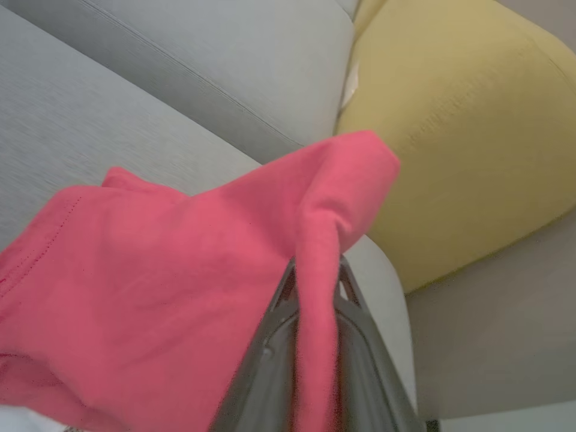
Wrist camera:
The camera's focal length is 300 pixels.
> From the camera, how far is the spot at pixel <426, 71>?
~44.1 centimeters
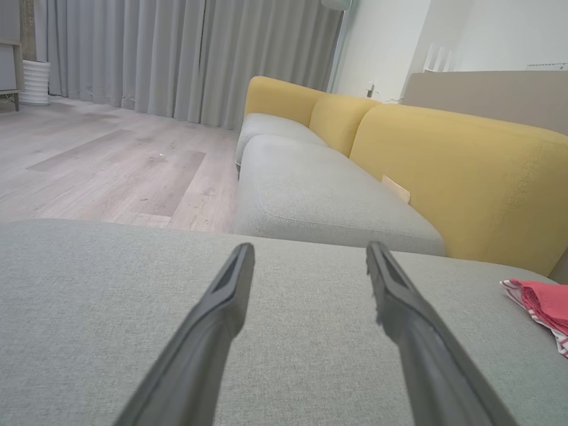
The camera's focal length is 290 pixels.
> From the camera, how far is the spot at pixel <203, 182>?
~176.6 centimeters
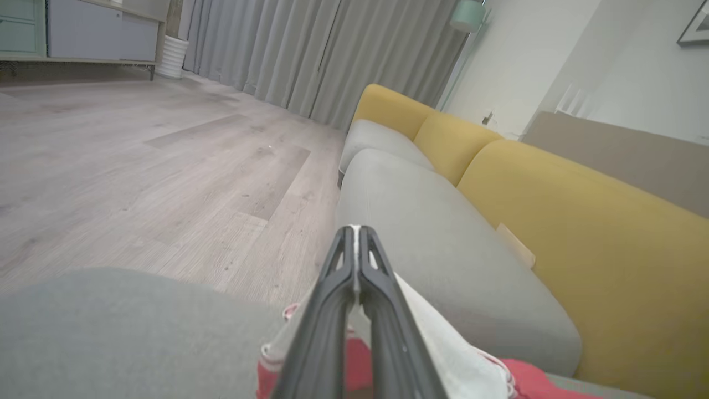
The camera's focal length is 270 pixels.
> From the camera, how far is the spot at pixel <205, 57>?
~319.5 centimeters
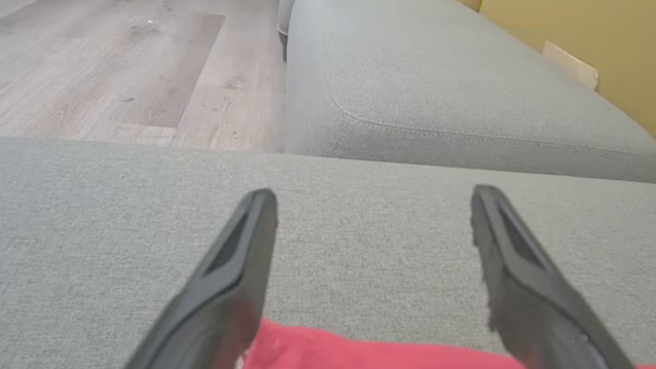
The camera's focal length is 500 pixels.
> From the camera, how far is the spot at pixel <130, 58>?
~167.6 centimeters
